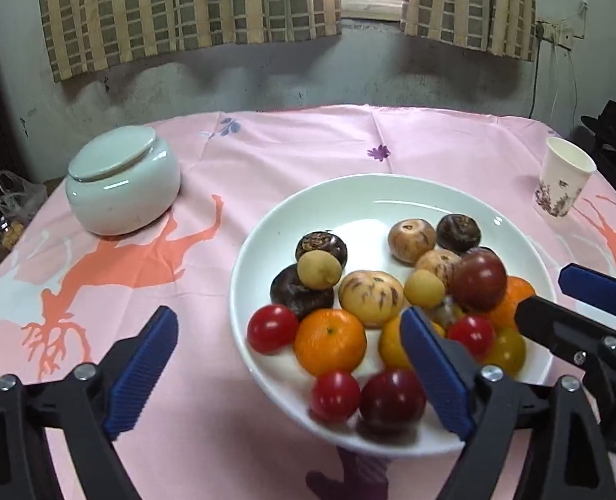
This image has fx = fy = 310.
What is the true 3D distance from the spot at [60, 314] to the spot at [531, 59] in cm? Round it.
The Euclidean distance from the spot at [60, 314] to the spot at [531, 59] measures 119 cm.

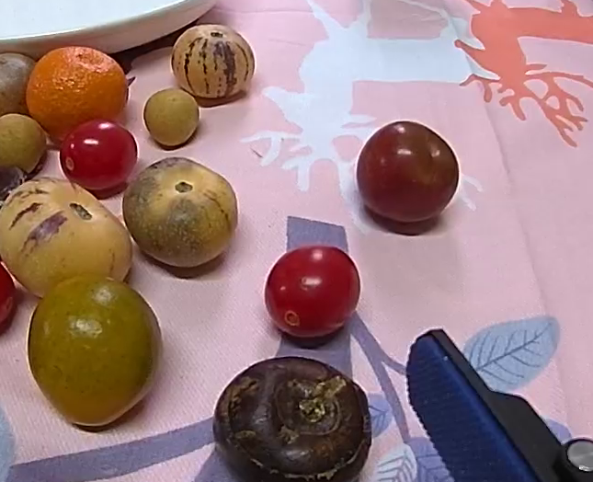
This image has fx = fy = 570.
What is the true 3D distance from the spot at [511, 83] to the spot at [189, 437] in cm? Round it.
The Euclidean distance from the spot at [511, 83] to the spot at [189, 437] measures 26 cm.

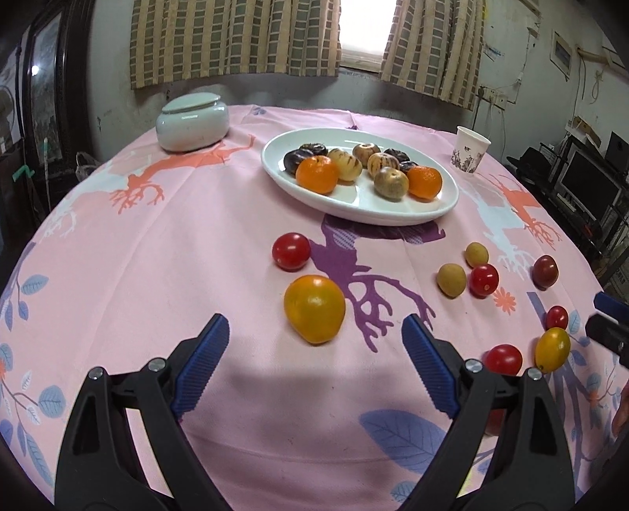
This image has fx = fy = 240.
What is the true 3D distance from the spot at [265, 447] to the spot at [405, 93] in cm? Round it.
The Euclidean distance from the spot at [265, 447] to the spot at [405, 93] measures 119 cm.

